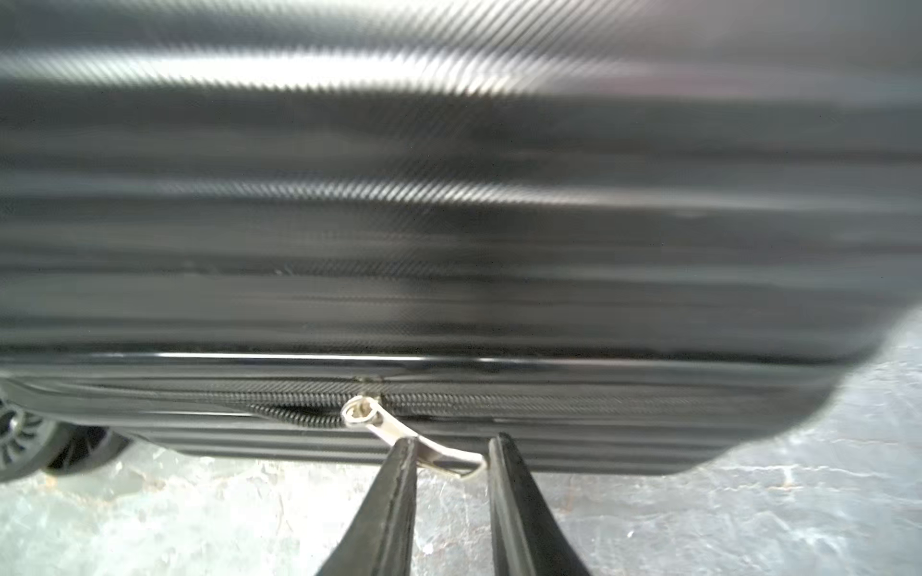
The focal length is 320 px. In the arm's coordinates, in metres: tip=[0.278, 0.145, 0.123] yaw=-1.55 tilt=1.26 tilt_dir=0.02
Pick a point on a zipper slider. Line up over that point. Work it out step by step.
Zipper slider: pixel (363, 411)
Spot straight below the gripper: (456, 542)
Gap right in the image ≈ -0.030 m
Gap up in the image ≈ 0.015 m
Image right, in the arm's axes = (cos(yaw), sin(yaw)) = (cos(-1.55), sin(-1.55)) = (0.021, -1.000)
Image up, in the arm's axes = (-sin(yaw), cos(yaw)) = (1.000, 0.021)
Move = gap right × image right + gap up × image up = -0.030 × (0.021, -1.000) + 0.015 × (1.000, 0.021) = (0.014, 0.030) m
New position = tip + move = (0.278, 0.145) + (0.014, 0.030) = (0.292, 0.175) m
Length of the move = √(0.014² + 0.030²) = 0.033 m
Lined up before moving (within 0.02 m)? 0.033 ≥ 0.02, so no
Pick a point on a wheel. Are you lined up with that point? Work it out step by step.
Wheel: pixel (94, 445)
Spot straight below the gripper: (456, 542)
Gap right in the image ≈ -0.221 m
Gap up in the image ≈ 0.042 m
Image right, in the arm's axes = (cos(yaw), sin(yaw)) = (cos(-1.55), sin(-1.55)) = (0.021, -1.000)
Image up, in the arm's axes = (-sin(yaw), cos(yaw)) = (1.000, 0.021)
Move = gap right × image right + gap up × image up = -0.221 × (0.021, -1.000) + 0.042 × (1.000, 0.021) = (0.037, 0.222) m
New position = tip + move = (0.278, 0.145) + (0.037, 0.222) = (0.315, 0.367) m
Length of the move = √(0.037² + 0.222²) = 0.225 m
Lined up (within 0.02 m)? 0.225 ≥ 0.02, so no
